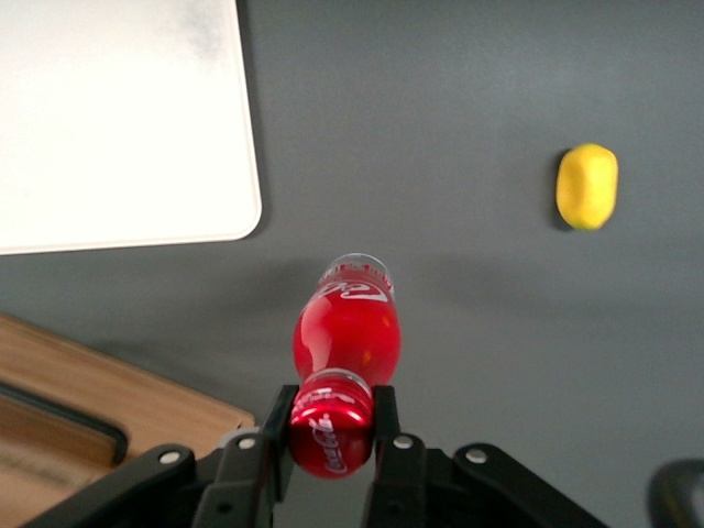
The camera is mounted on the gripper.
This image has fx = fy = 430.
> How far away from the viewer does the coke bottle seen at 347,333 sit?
0.176 m.
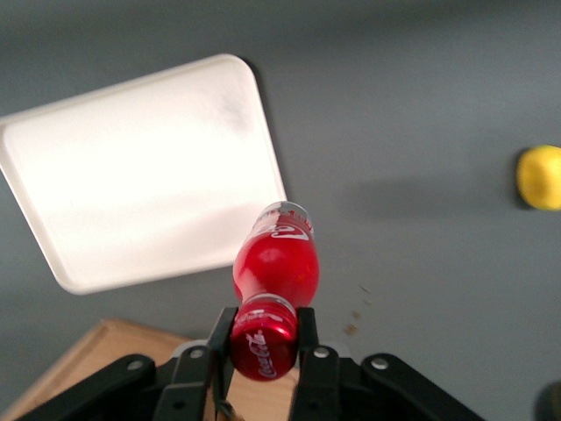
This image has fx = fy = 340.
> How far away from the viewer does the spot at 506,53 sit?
0.390 m.
